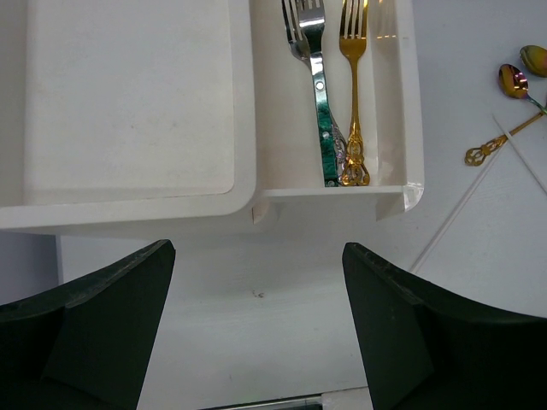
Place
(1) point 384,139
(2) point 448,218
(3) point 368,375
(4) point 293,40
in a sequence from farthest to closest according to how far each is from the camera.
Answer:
(2) point 448,218
(4) point 293,40
(1) point 384,139
(3) point 368,375

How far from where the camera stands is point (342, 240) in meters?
0.463

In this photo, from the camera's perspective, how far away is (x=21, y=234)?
477 millimetres

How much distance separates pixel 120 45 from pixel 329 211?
1.044ft

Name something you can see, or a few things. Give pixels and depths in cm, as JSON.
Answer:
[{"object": "silver fork", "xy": [317, 72], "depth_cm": 31.4}, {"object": "drawer", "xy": [291, 162], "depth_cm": 31.6}]

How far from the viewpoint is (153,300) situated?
4.97 inches

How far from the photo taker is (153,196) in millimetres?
243

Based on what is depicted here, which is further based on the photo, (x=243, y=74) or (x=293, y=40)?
(x=293, y=40)

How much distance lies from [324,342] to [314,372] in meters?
0.042

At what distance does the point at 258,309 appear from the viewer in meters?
0.459

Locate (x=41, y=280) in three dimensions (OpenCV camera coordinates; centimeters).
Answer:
(-33.6, 10.3, 48.5)

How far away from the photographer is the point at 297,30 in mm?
320

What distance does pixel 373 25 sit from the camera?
0.314 metres

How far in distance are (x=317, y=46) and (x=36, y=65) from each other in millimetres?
240

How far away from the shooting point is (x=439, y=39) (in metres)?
0.487

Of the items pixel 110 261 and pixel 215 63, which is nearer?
pixel 215 63

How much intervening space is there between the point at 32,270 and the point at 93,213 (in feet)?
1.169

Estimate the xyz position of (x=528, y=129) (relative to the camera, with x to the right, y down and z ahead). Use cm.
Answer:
(36.0, -11.3, 46.0)
